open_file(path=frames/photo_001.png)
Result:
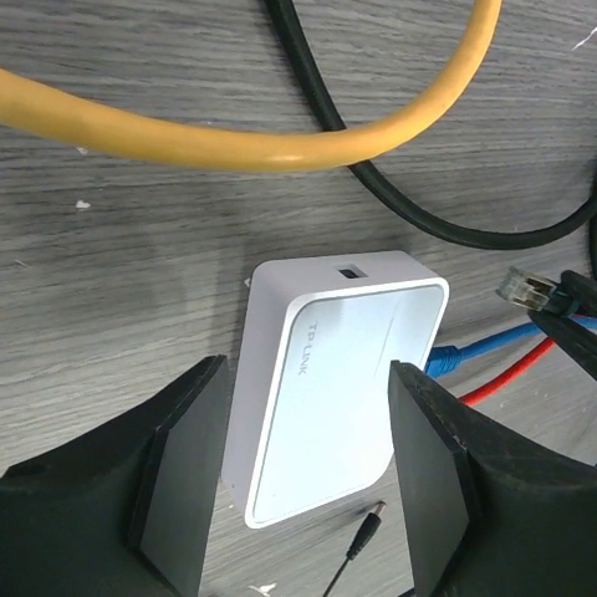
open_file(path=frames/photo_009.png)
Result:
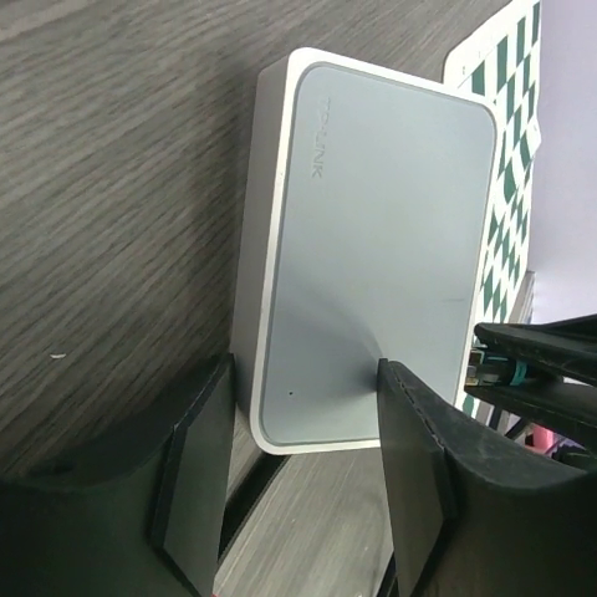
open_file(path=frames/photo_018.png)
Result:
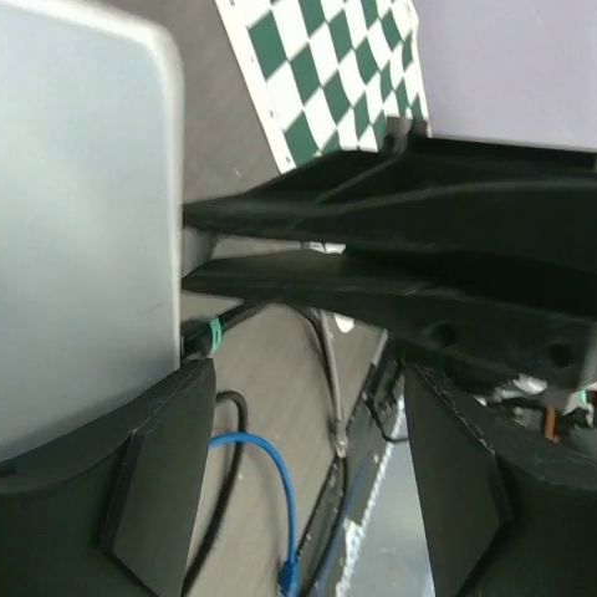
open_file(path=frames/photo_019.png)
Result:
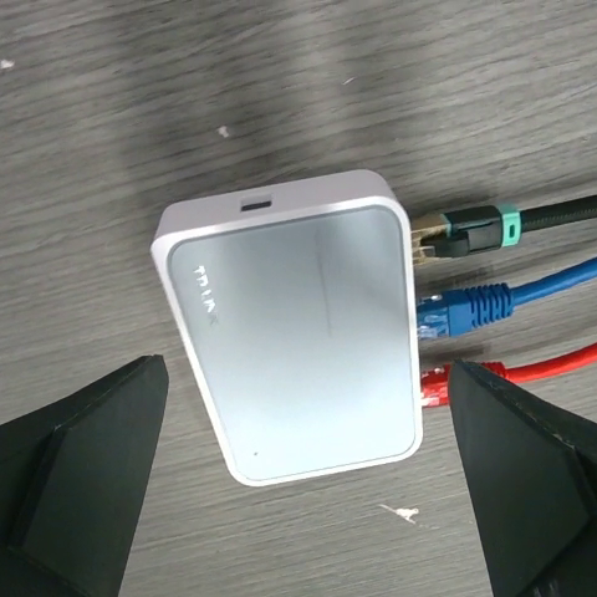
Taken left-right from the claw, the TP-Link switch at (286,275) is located 5 millimeters to the left.
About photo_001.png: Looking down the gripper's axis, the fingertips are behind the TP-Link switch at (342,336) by 19 millimeters.
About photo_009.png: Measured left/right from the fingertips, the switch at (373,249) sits 18 millimeters to the right.
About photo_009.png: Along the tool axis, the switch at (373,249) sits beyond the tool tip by 20 millimeters.
